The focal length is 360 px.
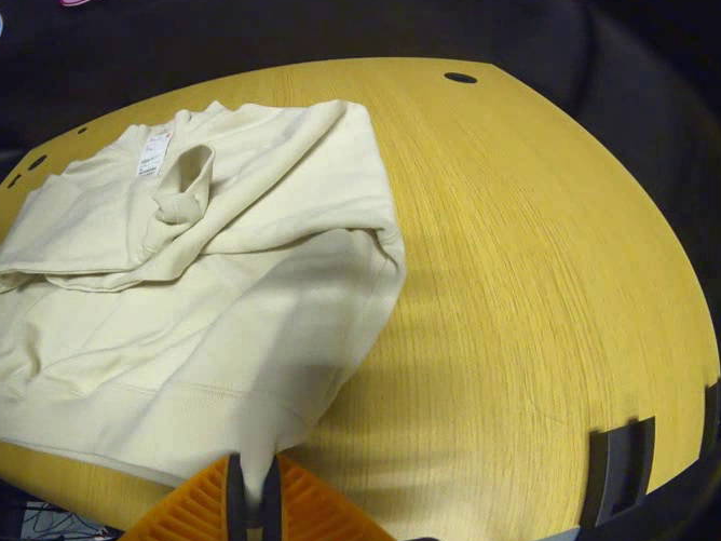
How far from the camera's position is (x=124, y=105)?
1.787 feet

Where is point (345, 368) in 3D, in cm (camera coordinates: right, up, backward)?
(-0.6, -6.3, -19.1)

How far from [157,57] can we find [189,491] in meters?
0.730

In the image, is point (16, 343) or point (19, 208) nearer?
point (16, 343)

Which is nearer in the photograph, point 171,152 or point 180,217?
point 180,217

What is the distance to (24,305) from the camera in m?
0.221

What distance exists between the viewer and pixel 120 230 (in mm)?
249

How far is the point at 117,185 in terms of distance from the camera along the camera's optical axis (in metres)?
0.319

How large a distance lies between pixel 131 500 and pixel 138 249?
0.699ft

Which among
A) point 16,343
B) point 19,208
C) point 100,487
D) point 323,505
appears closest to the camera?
point 323,505

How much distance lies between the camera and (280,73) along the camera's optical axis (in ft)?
1.788

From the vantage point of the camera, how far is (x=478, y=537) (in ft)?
0.434

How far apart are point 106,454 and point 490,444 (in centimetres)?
23.0

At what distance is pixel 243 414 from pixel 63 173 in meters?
0.538

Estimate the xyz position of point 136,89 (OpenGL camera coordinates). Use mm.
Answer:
(-403, 452, -515)

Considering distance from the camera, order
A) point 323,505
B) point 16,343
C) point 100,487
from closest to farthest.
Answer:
point 323,505 → point 100,487 → point 16,343

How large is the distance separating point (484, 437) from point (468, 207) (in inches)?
7.87

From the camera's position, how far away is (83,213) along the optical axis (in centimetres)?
26.8

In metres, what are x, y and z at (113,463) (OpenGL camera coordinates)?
(-0.133, -0.127, -0.131)

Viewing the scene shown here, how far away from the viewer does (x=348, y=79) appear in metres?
0.498

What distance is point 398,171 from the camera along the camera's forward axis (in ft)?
1.052

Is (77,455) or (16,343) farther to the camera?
(16,343)

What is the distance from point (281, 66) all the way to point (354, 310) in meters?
0.626
